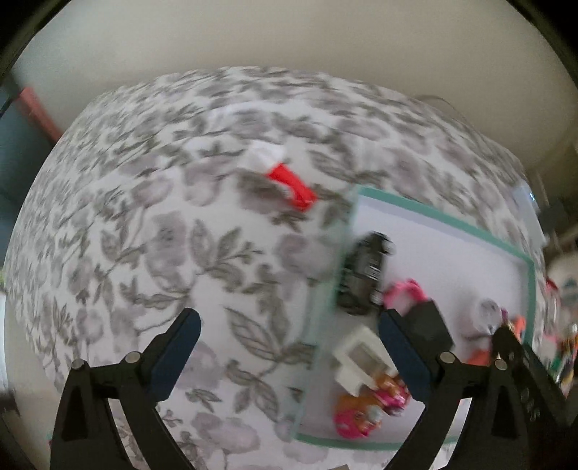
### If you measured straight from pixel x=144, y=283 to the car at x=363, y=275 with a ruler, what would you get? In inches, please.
8.6 inches.

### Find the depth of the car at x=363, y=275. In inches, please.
6.4 inches.

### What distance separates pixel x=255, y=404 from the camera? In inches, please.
6.5 inches.

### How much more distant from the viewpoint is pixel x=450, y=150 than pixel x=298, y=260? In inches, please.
1.8 inches.

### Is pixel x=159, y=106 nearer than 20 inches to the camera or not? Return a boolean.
True

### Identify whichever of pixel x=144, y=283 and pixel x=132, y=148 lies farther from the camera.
Pixel x=132, y=148.

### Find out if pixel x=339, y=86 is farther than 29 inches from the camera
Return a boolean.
False

